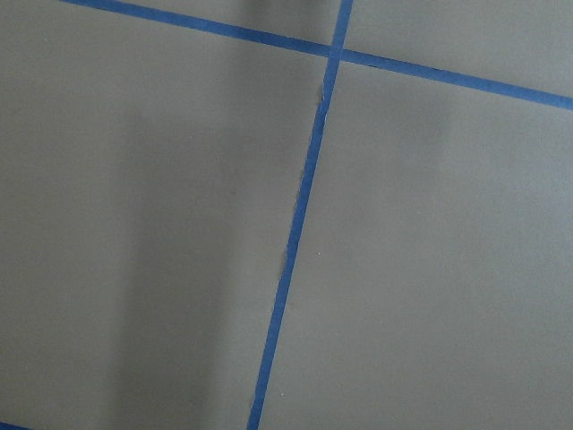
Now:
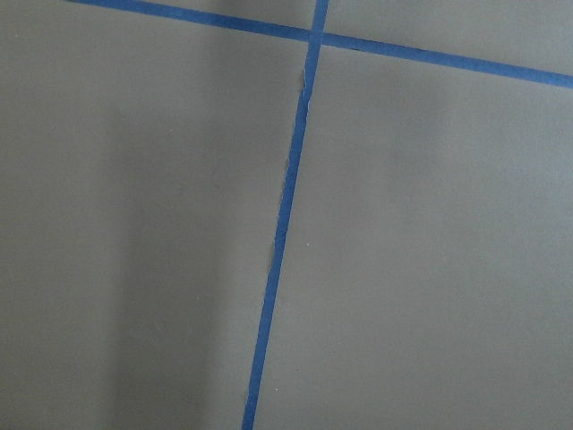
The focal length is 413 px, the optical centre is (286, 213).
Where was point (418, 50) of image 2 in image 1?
[434, 69]
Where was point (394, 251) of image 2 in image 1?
[403, 263]
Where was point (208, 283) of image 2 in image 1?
[219, 287]
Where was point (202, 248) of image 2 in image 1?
[216, 253]
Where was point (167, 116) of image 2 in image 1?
[188, 122]
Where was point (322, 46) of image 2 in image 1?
[341, 62]
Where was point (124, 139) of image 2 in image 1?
[144, 143]
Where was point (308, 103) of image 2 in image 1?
[325, 116]
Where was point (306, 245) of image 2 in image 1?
[317, 253]
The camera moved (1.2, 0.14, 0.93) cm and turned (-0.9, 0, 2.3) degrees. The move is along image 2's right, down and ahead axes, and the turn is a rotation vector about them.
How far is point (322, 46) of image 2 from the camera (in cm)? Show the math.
In image 1: (341, 62)
Lens distortion: small
Without the rotation = (341, 62) rotated by (0.9, 0, -2.3) degrees = (335, 52)
Parallax in x = 335 − 322 = 13 px
Pixels from centre = 335 − 286 = 49 px
Depth = (focal length × move right − pixels from centre × move ahead) / parallax = (413 × 1.2 − 49 × 0.93) / 13 = (495.6 − 45.57) / 13 = 450.03 / 13 = 34.6 cm
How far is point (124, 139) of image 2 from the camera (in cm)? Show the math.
In image 1: (144, 143)
Lens distortion: small
Without the rotation = (144, 143) rotated by (0.9, 0, -2.3) degrees = (141, 142)
Parallax in x = 141 − 124 = 17 px
Pixels from centre = 141 − 286 = -145 px
Depth = (focal length × move right − pixels from centre × move ahead) / parallax = (413 × 1.2 − (-145) × 0.93) / 17 = (495.6 − (-134.85)) / 17 = 630.45 / 17 = 37.1 cm
